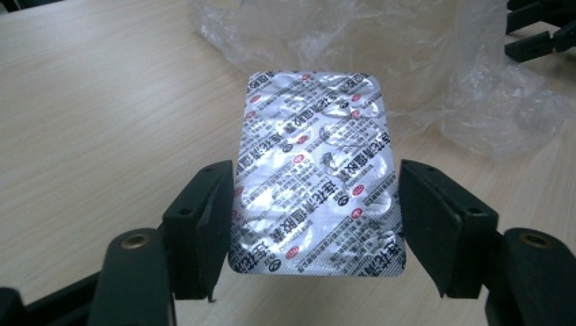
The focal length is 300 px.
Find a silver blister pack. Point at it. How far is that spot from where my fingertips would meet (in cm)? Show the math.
Where the fingertips would meet: at (313, 182), depth ~ 11.4 cm
Silver blister pack: at (317, 220), depth ~ 9.0 cm
Forward = object depth - fingertip depth = 9.0 - 11.4 = -2.4 cm
Right of the fingertips ~ -0.1 cm
Down from the fingertips ~ 1.0 cm
Straight-line distance = sqrt(forward**2 + right**2 + down**2) = sqrt((-2.4)**2 + (-0.1)**2 + 1.0**2) = 2.6 cm
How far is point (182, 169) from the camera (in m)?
0.203
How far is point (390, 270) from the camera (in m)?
0.085
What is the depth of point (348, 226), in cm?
9.0
